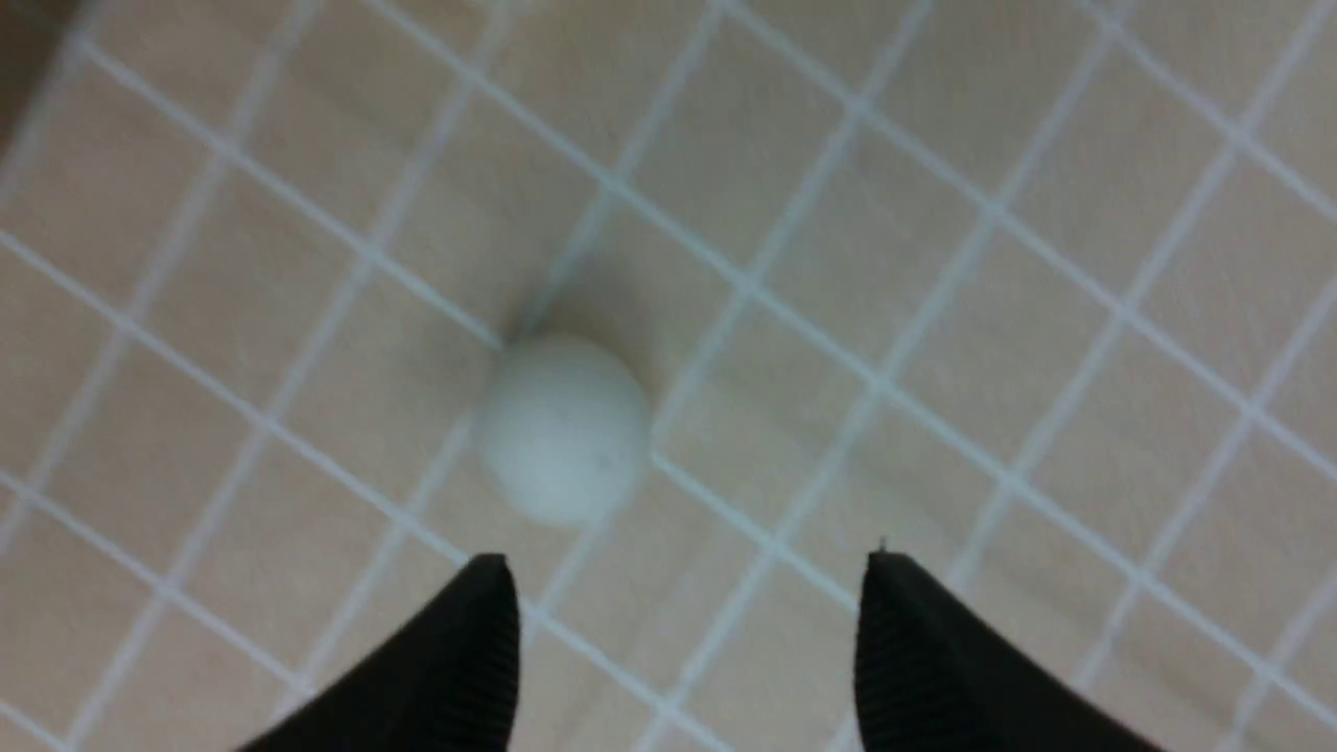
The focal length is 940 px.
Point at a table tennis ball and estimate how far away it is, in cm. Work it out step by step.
Location: (564, 414)
Edge pixels: (526, 513), (605, 351)
Apparent size = √((605 - 526)² + (513 - 351)²) = 180 px
True size ≈ 4.4 cm
Distance = focal length · true size / apparent size = 940 · 4.4 / 180 = 23.0 cm
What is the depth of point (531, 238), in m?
0.23
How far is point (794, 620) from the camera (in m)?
0.24
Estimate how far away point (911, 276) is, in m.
0.23
